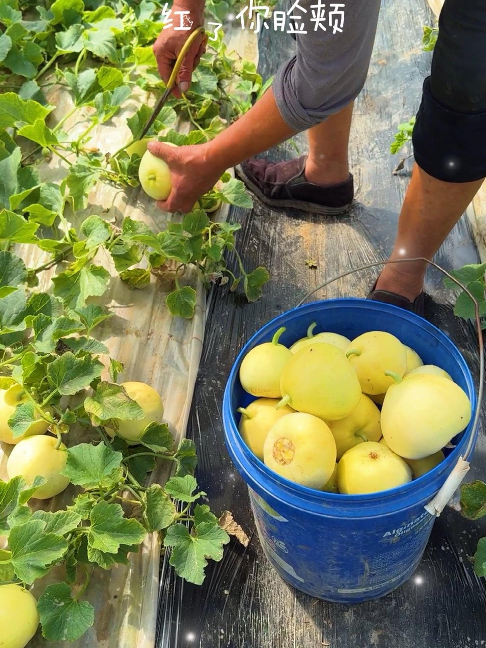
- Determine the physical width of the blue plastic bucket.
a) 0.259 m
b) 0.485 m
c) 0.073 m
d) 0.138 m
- a)
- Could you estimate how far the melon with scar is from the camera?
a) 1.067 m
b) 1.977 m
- a)
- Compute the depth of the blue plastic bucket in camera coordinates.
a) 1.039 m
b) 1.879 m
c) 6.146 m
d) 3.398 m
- a)
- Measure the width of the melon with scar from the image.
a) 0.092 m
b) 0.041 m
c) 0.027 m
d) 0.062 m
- a)
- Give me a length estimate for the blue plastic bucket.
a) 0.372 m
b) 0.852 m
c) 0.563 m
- a)
